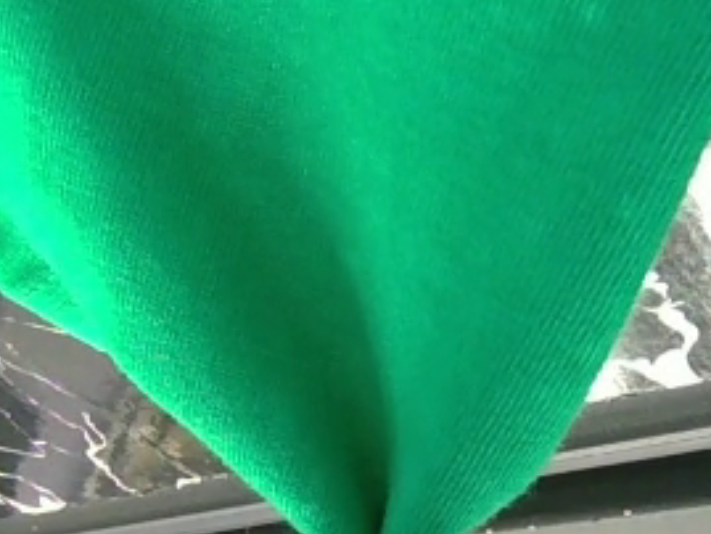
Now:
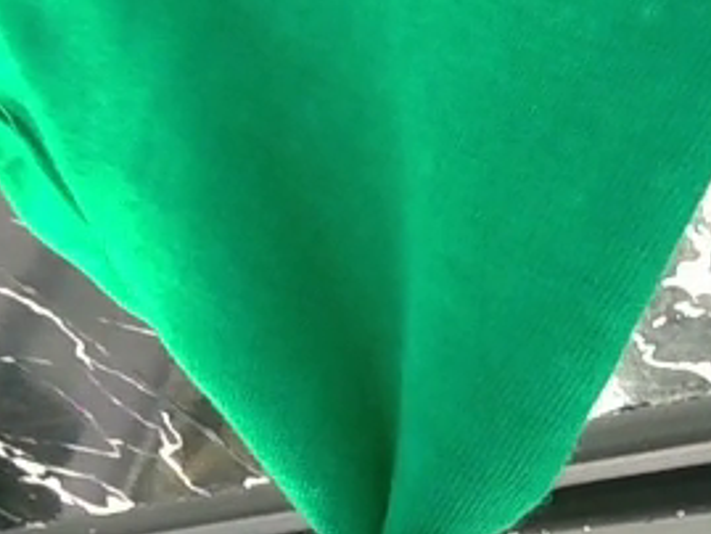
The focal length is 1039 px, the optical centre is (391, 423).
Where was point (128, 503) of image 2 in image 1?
[59, 502]
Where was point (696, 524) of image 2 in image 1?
[645, 523]
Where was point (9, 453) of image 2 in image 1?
out of view
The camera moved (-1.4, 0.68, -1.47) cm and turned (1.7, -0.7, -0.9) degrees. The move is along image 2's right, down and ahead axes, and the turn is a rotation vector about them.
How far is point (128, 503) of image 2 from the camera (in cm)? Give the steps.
Same point in image 1: (59, 502)
Lens distortion: small
Corrected for the turn = (59, 502) rotated by (-1.7, 0.7, 0.9) degrees = (71, 528)
Shift in x = 71 - 128 = -57 px
Pixels from centre = 71 - 391 = -320 px
Depth = (focal length × move right - pixels from centre × move ahead) / shift = (1039 × (-1.4) - (-320) × (-1.47)) / (-57) = (-1454.6 - 470.4) / (-57) = -1925 / (-57) = 33.8 cm
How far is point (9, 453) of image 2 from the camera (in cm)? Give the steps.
Same point in image 1: out of view, so can't triangulate
Estimated depth ≈ 32.5 cm
